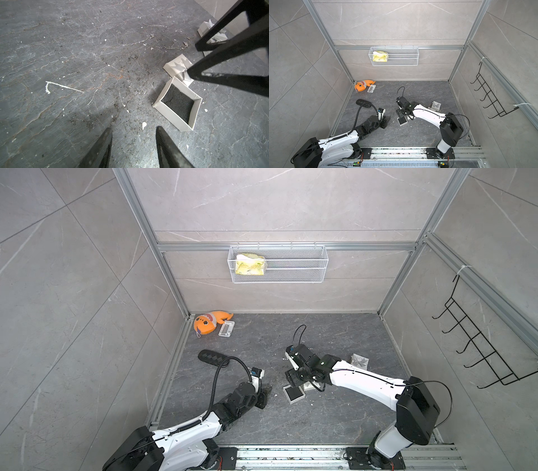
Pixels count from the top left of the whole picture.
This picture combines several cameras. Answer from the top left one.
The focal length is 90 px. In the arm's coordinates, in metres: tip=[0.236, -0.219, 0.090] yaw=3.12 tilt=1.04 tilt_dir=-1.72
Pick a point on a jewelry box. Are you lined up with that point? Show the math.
Jewelry box: at (171, 115)
Going straight down, the gripper lands at: (124, 137)
Offset right in the picture ≈ 0.082 m
Offset up in the picture ≈ 0.033 m
Picture right, in the arm's axes = (cos(yaw), sin(yaw)) = (cos(3.12), sin(3.12)) = (-1.000, 0.022)
Picture up, in the arm's axes = (-sin(yaw), cos(yaw)) = (-0.022, -1.000)
Move = offset right * picture right + offset up * picture up = 0.082 * (-1.000, 0.022) + 0.033 * (-0.022, -1.000) = (-0.083, -0.031) m
New position = tip + move = (0.236, -0.219) + (-0.083, -0.031) = (0.153, -0.250) m
Length of the move = sqrt((-0.083)^2 + (-0.031)^2) = 0.089 m
Lined up (within 0.02 m)? 0.089 >= 0.02, so no
